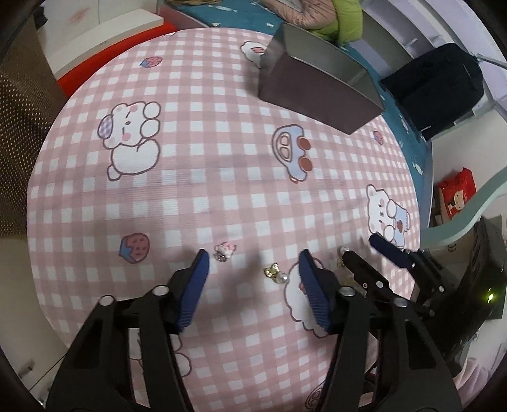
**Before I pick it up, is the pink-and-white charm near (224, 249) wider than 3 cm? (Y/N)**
N.

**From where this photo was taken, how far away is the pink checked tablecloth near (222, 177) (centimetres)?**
15.8 cm.

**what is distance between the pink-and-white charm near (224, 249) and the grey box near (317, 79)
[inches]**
6.9 in.

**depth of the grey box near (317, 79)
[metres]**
0.153 m.

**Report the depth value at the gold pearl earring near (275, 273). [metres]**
0.155 m.

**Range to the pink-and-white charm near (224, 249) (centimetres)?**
14.6 cm.

